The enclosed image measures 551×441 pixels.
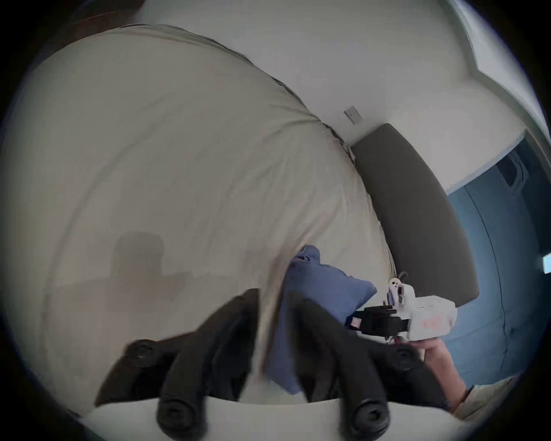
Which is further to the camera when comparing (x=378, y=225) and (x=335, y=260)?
(x=378, y=225)

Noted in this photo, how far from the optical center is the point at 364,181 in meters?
1.12

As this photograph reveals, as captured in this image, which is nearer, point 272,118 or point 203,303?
point 203,303

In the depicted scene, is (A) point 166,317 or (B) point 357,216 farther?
(B) point 357,216

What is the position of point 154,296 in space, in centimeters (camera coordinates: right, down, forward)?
(-10.2, 6.3, 10.3)

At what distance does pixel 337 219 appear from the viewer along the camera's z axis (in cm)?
41.7

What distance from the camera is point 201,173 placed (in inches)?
7.48

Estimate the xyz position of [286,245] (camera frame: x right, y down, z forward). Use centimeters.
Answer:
(1.6, 3.6, 24.0)

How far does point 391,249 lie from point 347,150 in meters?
0.91

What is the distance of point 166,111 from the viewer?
183 millimetres

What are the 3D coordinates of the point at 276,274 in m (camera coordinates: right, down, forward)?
(0.001, 0.068, 0.202)

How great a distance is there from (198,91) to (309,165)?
0.35 meters

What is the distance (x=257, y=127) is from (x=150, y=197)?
11.77 inches

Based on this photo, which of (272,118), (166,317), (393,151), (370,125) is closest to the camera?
(166,317)

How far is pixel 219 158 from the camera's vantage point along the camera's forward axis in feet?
0.73

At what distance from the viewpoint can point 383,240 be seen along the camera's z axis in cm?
77.0

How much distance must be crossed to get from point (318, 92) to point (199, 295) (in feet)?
4.53

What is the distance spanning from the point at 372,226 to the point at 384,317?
57.9 cm

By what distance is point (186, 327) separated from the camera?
0.11 m

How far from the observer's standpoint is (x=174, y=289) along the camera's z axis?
4.62 inches

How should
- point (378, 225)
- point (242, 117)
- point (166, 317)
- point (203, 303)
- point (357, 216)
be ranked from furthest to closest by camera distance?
point (378, 225) → point (357, 216) → point (242, 117) → point (203, 303) → point (166, 317)

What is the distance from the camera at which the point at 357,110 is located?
3.433ft

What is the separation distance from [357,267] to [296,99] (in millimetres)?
1082
